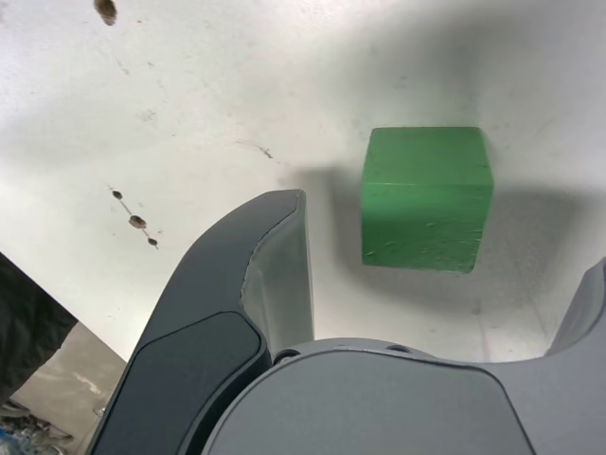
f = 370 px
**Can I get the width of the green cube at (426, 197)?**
~0.040 m

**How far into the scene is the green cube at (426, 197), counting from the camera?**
~0.119 m

